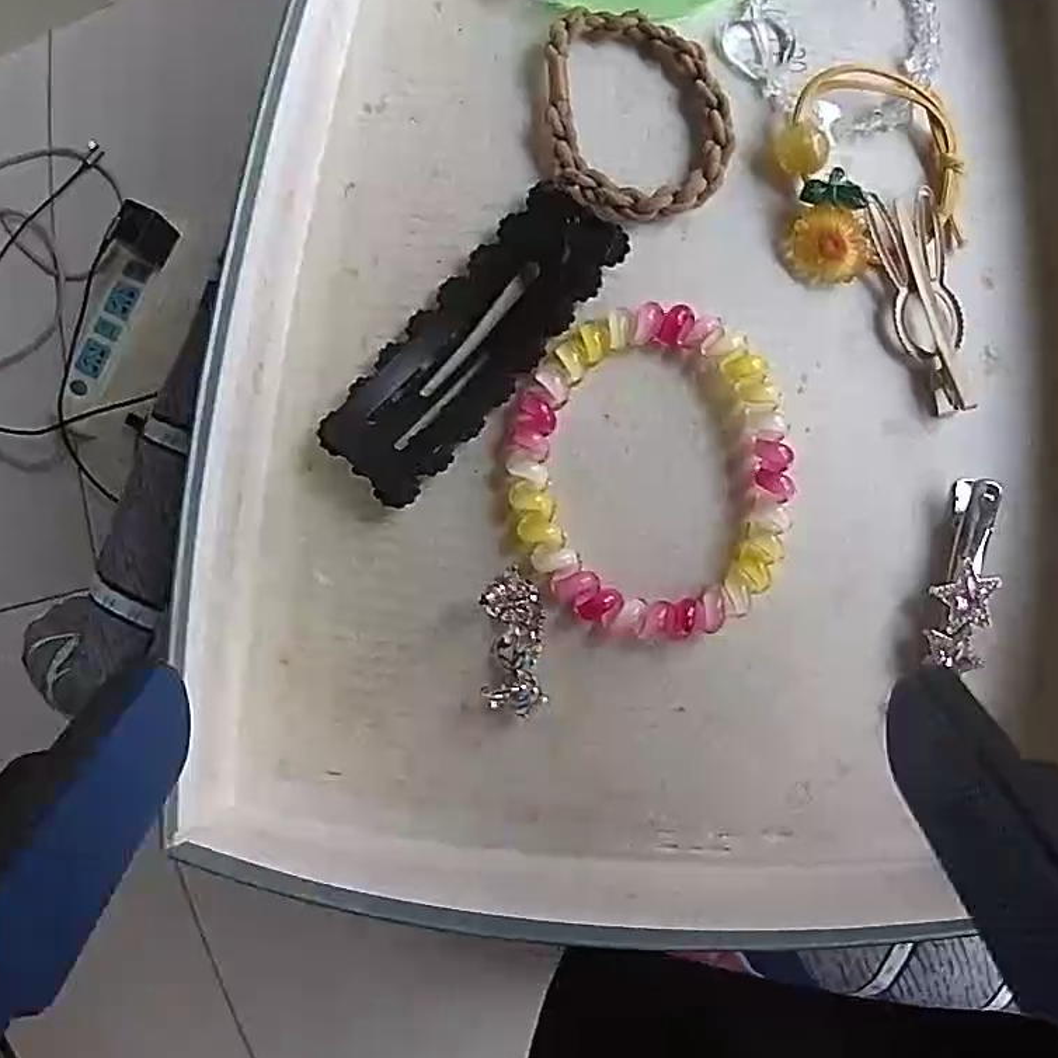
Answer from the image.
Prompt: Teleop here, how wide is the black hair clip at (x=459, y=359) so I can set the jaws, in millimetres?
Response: 28 millimetres

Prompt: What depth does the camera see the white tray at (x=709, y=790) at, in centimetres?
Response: 17.9 centimetres

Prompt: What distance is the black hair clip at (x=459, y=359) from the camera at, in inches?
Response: 7.6 inches

